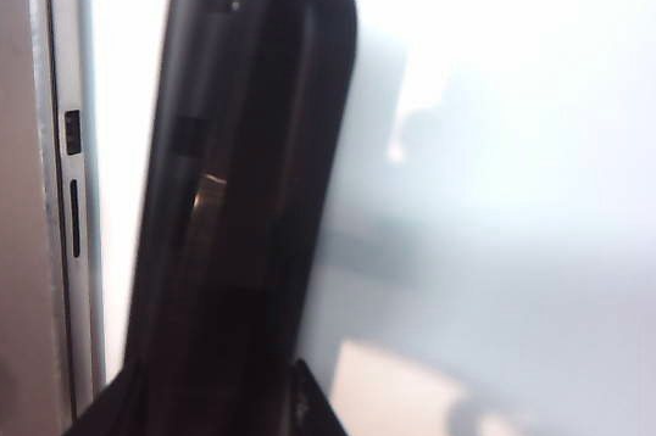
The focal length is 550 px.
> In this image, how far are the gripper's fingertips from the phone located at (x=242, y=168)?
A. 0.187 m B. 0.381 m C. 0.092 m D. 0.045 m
D
